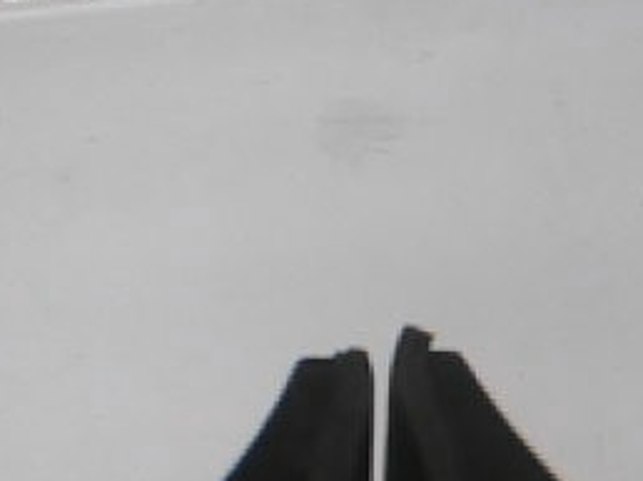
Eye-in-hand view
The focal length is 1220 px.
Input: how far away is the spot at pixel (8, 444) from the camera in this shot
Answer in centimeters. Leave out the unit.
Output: 47
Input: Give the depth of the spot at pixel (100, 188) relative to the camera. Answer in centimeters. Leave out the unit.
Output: 55
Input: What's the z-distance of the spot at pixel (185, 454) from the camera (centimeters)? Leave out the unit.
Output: 45
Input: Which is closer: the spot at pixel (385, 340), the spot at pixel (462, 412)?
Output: spot at pixel (462, 412)
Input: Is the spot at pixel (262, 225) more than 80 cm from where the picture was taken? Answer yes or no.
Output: No.
